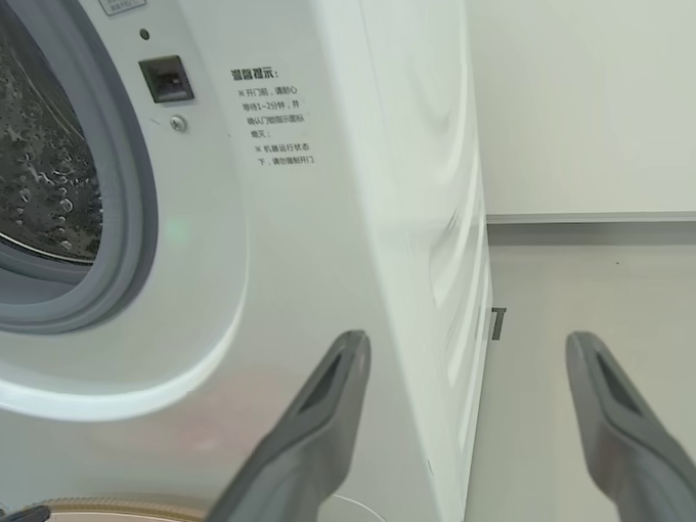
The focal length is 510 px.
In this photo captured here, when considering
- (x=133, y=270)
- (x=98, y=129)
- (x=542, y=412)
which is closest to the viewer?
(x=98, y=129)

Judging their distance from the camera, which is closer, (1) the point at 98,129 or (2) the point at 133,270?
(1) the point at 98,129

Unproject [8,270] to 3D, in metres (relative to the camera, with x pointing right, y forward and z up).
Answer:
(-0.278, 0.474, -0.011)

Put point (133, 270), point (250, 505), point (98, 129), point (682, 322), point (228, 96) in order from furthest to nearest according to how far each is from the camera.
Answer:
point (682, 322) → point (133, 270) → point (98, 129) → point (228, 96) → point (250, 505)

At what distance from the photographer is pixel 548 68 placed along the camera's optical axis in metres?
0.749

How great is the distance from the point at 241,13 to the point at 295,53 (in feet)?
0.083

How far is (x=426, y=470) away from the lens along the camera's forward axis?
370 millimetres

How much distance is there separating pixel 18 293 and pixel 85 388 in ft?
0.288

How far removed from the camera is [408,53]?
0.339 metres

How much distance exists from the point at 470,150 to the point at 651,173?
377 mm

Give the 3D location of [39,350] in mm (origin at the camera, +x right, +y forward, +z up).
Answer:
(-242, 439, -73)

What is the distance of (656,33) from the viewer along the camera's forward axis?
67.5cm

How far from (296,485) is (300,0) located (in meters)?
0.207

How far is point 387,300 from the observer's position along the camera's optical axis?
294 mm

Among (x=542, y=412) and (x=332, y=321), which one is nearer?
(x=332, y=321)

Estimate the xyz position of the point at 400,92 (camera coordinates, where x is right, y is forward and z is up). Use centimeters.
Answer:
(3.2, 31.8, 10.0)

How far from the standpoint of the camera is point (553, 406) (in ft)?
1.966

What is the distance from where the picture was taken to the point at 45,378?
456mm

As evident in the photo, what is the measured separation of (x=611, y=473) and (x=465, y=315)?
1.515 ft

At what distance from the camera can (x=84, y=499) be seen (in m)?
0.466

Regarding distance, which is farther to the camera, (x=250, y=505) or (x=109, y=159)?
(x=109, y=159)

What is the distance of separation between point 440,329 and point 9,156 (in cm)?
52.8

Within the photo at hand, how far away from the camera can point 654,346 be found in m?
0.647
